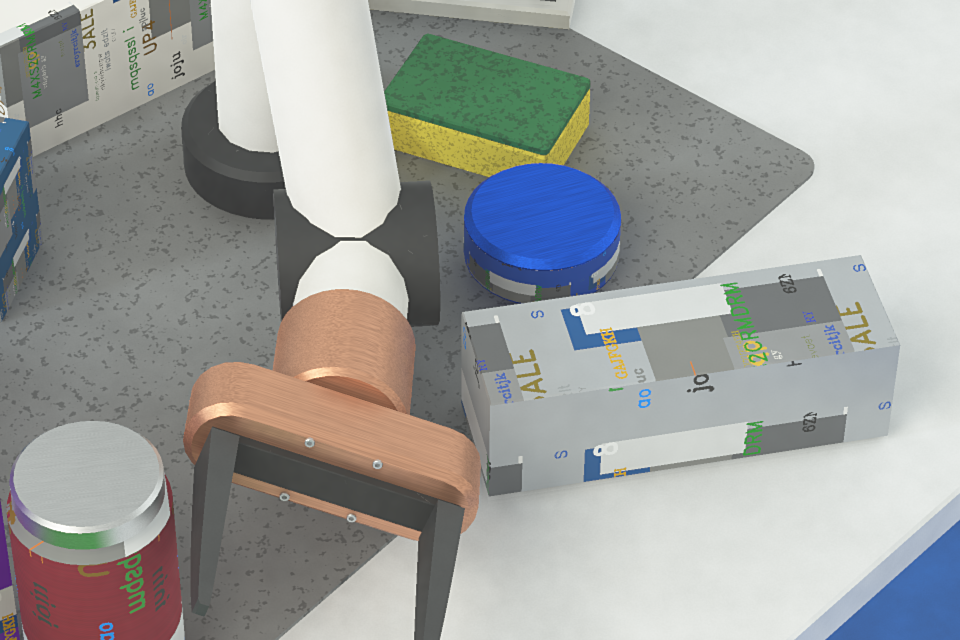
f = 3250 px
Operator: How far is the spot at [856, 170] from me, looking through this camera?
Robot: 6.0 feet.
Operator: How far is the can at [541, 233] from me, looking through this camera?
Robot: 5.7 feet.
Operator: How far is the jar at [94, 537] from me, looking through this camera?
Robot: 4.8 feet.
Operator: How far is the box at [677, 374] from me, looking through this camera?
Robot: 5.3 feet.
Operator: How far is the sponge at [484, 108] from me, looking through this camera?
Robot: 6.0 feet.
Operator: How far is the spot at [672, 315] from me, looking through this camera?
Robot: 5.4 feet.
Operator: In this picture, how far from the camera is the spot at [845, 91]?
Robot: 6.2 feet.
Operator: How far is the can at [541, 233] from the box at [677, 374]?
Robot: 0.5 feet.
